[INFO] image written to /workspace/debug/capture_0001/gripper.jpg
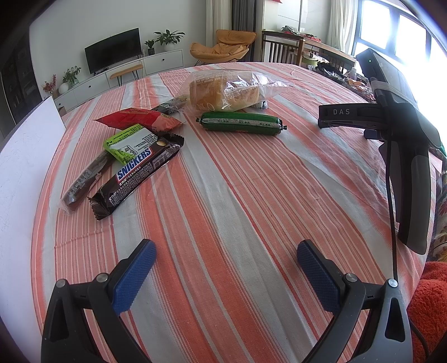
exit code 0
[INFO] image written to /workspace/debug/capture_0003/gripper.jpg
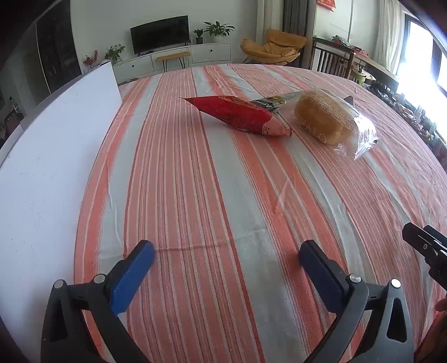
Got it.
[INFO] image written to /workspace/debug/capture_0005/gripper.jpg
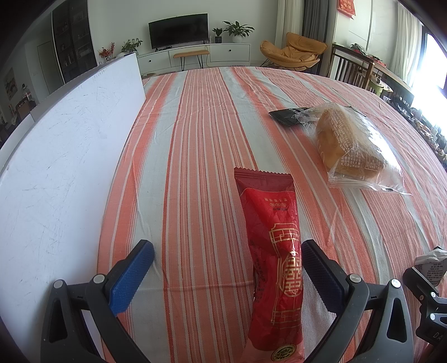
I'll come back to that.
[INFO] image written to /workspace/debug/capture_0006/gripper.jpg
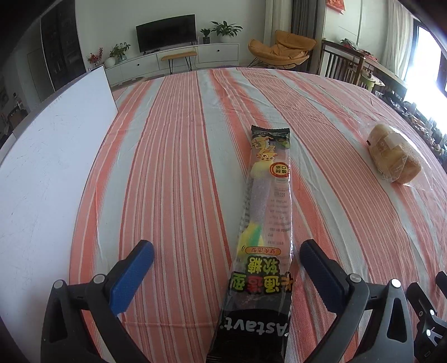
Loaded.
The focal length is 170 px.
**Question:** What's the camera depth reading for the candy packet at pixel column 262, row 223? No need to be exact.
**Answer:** About 111 millimeters.

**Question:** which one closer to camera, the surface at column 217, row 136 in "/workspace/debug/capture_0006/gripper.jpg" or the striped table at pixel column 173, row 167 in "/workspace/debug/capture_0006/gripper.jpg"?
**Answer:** The striped table at pixel column 173, row 167 in "/workspace/debug/capture_0006/gripper.jpg".

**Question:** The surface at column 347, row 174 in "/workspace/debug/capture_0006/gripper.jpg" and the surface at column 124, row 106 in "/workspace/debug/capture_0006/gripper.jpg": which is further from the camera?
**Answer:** The surface at column 124, row 106 in "/workspace/debug/capture_0006/gripper.jpg".

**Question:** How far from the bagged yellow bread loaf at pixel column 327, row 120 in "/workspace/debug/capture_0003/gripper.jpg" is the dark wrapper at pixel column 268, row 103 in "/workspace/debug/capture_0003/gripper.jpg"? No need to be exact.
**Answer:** About 92 millimeters.

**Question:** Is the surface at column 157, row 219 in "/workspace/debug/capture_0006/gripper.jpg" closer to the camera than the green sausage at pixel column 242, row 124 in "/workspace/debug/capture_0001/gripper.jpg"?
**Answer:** Yes.

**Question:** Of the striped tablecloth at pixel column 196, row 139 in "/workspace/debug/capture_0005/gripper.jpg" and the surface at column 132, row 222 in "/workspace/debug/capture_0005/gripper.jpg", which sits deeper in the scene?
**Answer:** The striped tablecloth at pixel column 196, row 139 in "/workspace/debug/capture_0005/gripper.jpg".

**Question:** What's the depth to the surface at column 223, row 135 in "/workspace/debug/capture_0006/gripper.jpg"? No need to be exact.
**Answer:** About 191 millimeters.

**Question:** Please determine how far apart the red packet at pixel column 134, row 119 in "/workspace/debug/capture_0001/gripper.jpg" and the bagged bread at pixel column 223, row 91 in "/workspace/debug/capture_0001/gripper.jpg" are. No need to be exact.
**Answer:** About 120 millimeters.

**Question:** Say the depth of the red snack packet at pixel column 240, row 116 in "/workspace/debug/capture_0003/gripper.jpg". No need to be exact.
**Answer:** About 181 millimeters.

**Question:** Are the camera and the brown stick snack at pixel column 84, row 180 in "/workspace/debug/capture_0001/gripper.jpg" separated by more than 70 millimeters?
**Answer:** Yes.

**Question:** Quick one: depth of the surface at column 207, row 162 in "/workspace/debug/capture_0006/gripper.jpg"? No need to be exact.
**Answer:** About 164 millimeters.

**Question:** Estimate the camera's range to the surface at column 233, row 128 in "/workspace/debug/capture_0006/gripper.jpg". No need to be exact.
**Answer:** About 198 millimeters.

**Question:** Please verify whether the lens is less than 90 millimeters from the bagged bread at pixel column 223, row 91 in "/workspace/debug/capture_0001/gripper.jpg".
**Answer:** No.

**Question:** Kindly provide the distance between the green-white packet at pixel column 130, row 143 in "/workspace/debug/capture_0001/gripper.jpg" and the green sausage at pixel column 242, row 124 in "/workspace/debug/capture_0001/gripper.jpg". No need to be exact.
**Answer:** About 128 millimeters.

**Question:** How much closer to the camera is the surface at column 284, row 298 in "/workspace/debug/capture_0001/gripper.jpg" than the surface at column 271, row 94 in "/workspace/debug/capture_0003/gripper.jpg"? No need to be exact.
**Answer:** 177 millimeters.

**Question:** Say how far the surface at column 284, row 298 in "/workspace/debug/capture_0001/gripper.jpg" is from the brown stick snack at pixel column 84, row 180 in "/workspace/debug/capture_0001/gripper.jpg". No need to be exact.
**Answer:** About 212 millimeters.

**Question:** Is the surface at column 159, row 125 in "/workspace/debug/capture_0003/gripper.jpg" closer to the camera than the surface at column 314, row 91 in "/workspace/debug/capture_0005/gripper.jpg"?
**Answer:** Yes.

